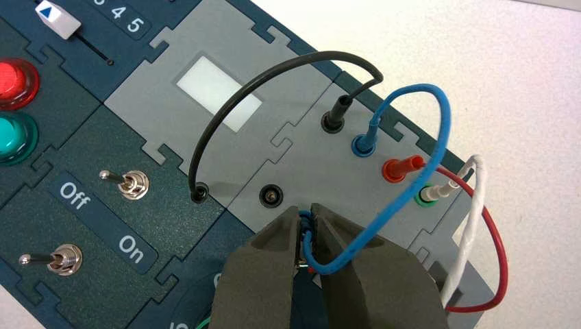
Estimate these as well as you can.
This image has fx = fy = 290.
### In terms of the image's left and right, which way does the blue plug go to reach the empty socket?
left

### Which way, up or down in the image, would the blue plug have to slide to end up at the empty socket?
down

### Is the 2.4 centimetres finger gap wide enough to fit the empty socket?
Yes.

